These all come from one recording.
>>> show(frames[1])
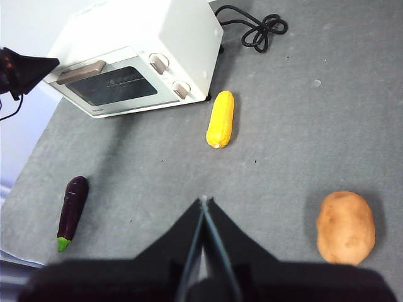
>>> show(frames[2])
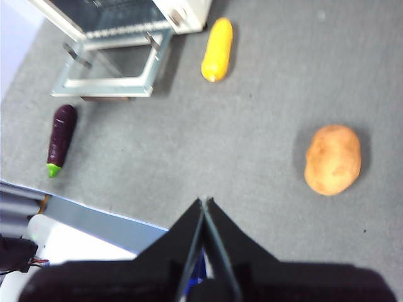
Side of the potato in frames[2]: right.
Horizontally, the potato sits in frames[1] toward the right.
